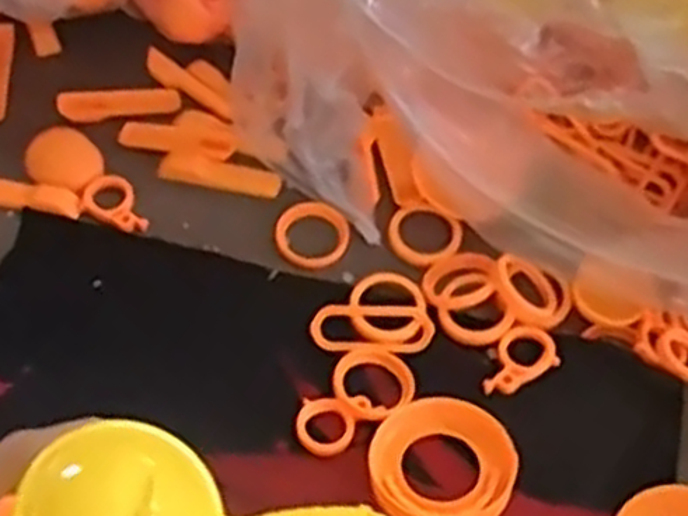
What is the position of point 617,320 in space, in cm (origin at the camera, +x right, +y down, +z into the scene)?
(12.3, 2.8, 45.1)

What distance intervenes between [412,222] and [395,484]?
0.440ft

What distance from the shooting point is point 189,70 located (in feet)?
1.749

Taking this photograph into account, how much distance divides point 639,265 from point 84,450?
27.4cm

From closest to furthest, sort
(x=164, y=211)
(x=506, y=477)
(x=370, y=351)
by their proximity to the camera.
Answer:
(x=506, y=477) → (x=370, y=351) → (x=164, y=211)

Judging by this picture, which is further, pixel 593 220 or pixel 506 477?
pixel 593 220

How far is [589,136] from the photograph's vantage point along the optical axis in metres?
0.504

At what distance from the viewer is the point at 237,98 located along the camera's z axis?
0.494 meters

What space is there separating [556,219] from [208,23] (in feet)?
0.678

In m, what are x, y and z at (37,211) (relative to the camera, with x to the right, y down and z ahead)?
(-0.149, -0.023, 0.478)

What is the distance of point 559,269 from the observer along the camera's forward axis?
0.462 meters

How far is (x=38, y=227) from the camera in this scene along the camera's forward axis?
1.559ft

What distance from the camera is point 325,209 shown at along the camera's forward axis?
48.7 cm

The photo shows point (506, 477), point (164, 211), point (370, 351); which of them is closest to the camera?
point (506, 477)

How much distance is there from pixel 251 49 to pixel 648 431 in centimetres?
25.0

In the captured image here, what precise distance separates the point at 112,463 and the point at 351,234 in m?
0.225

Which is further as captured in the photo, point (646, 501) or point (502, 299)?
point (502, 299)

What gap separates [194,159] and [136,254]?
0.061 metres

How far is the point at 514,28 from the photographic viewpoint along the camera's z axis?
416mm

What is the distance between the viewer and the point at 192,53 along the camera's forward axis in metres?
0.537

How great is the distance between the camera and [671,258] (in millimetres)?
443

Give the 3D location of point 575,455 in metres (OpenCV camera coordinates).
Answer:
(0.096, 0.082, 0.420)
